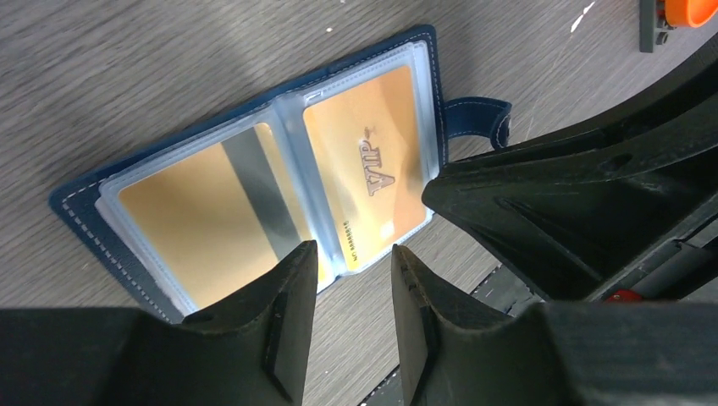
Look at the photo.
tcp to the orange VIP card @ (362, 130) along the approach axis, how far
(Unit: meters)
Around 0.040 meters.
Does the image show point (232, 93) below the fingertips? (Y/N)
N.
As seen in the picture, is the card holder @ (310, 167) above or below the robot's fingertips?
Above.
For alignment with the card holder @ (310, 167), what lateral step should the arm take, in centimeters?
Left 1.6 centimeters.
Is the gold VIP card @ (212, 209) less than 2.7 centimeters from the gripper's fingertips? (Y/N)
N.
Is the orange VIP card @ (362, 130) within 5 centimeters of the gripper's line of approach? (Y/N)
Y.
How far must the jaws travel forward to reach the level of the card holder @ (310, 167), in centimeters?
Around 2.3 centimeters.
